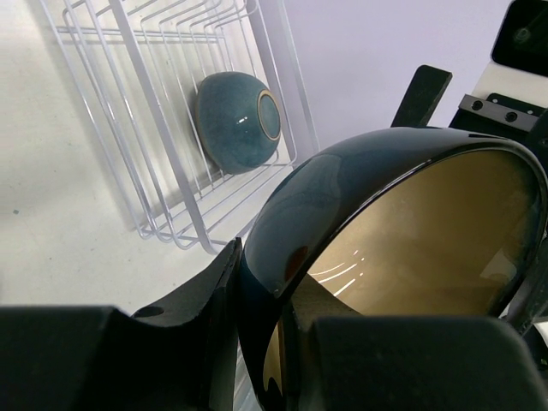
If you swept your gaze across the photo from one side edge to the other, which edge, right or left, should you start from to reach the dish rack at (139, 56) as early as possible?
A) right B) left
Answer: B
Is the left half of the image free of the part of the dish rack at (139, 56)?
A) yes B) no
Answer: B
